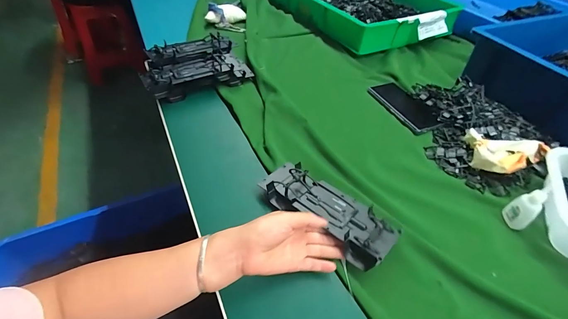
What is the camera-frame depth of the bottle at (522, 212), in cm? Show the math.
Edges: (506, 224), (547, 190)
Real size across the view ≈ 7.2 cm
Size in pixels = √((547 - 506)² + (224 - 190)²) = 53 px
Focal length ≈ 290 px
Depth = focal length × real size / size in pixels = 290 × 7.2 / 53 = 39.4 cm
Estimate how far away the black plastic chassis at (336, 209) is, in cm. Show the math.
Edges: (274, 171), (386, 255)
Real size across the view ≈ 19.0 cm
Size in pixels = √((386 - 274)² + (255 - 171)²) = 140 px
Depth = focal length × real size / size in pixels = 290 × 19.0 / 140 = 39.4 cm
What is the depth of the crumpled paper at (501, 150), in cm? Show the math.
Edges: (463, 138), (546, 154)
Real size across the view ≈ 13.6 cm
Size in pixels = √((546 - 463)² + (154 - 138)²) = 85 px
Depth = focal length × real size / size in pixels = 290 × 13.6 / 85 = 46.4 cm
